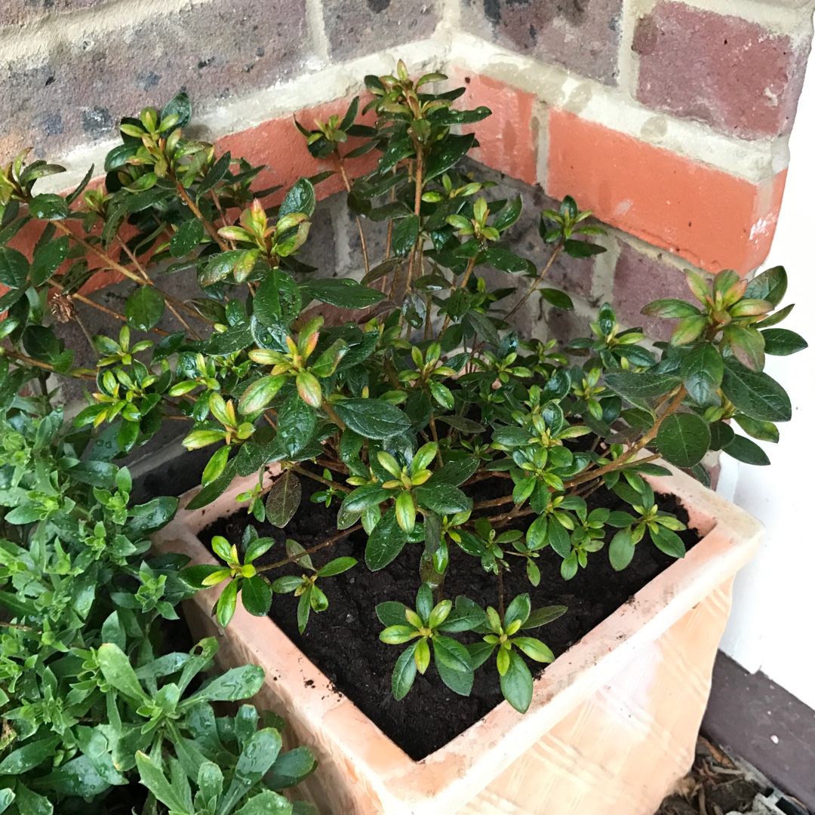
the green leaf near (340, 293) camera range (mm)	739
the green leaf near (340, 293) len (mm)	51
